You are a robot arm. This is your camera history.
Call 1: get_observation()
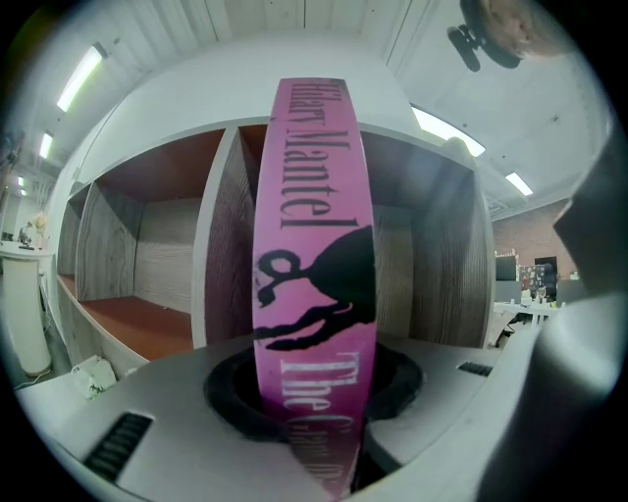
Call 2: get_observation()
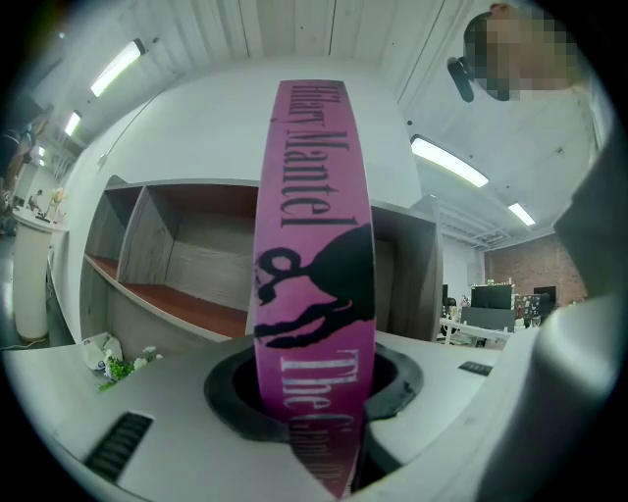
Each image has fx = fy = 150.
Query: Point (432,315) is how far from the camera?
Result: 17.6 centimetres
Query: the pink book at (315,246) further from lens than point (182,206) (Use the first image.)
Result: Nope
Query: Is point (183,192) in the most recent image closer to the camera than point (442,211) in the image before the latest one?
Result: Nope
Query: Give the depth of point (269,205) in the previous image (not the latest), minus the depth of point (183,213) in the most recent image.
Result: -25.3 centimetres
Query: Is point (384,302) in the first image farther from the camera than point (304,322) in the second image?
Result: Yep
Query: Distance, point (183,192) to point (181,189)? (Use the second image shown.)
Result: 1.2 centimetres
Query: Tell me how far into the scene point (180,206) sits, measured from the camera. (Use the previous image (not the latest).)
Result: 21.5 centimetres
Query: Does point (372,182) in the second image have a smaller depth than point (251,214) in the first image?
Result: Nope
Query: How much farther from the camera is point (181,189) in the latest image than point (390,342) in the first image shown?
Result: 15.0 centimetres
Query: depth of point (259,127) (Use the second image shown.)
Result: 40.8 centimetres
